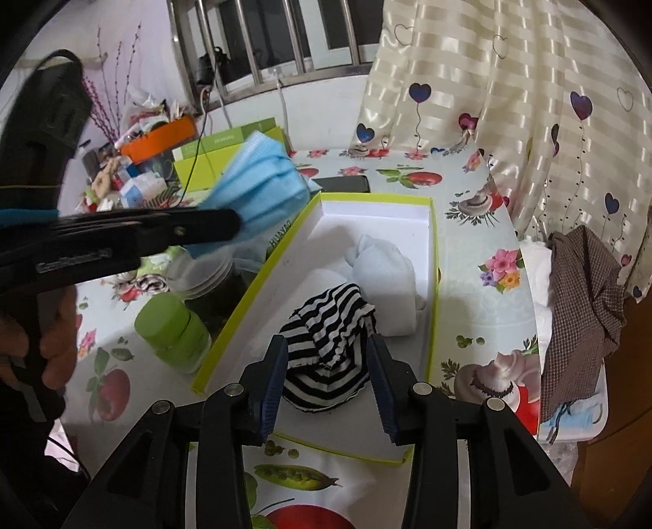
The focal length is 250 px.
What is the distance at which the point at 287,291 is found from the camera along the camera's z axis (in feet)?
0.777

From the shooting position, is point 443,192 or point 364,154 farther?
point 364,154

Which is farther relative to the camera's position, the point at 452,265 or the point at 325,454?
the point at 452,265

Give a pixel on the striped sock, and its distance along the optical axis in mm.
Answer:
[326, 326], 157 mm

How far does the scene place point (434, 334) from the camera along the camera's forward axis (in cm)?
15.2

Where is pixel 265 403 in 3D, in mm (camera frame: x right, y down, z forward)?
(-19, 41, 73)

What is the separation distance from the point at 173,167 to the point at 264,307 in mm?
728

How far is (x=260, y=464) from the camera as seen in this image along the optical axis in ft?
0.438

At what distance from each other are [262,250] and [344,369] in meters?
0.143

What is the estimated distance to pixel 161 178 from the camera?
0.597 metres

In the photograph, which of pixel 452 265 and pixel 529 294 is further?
pixel 452 265

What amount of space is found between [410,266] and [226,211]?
142 mm

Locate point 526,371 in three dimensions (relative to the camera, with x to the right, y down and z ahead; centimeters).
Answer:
(15.0, 7.1, 13.2)

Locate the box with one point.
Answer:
[432, 261]

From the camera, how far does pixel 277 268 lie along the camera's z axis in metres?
0.247

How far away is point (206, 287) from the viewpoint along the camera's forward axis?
195 millimetres

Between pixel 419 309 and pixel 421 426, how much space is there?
143 millimetres

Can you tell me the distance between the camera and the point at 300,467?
0.426ft

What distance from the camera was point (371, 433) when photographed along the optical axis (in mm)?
138
